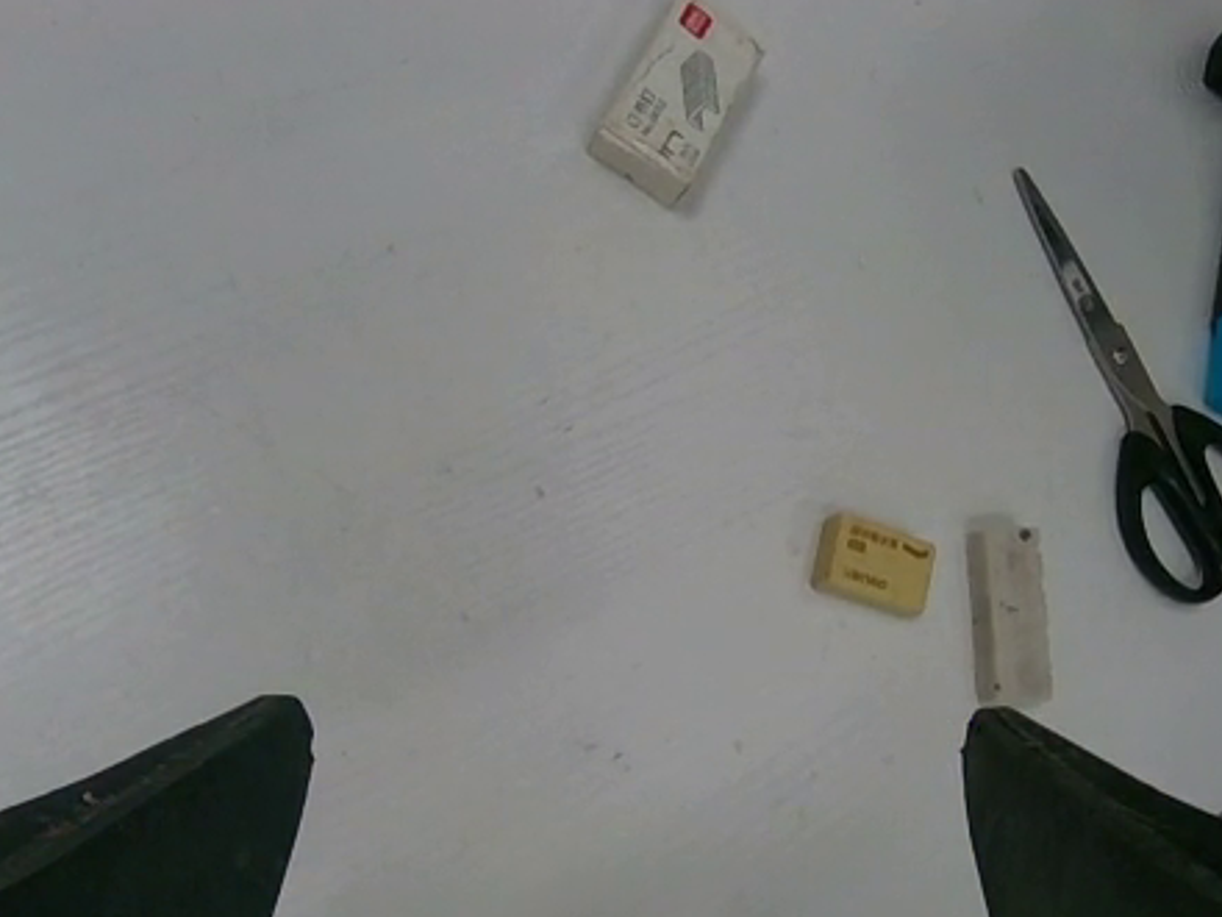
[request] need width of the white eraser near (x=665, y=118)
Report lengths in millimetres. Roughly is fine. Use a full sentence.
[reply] The breadth of the white eraser near (x=665, y=118) is about 28 mm.
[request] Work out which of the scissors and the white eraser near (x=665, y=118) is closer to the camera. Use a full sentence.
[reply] Checking the scissors against the white eraser near (x=665, y=118), the one with less depth is the white eraser.
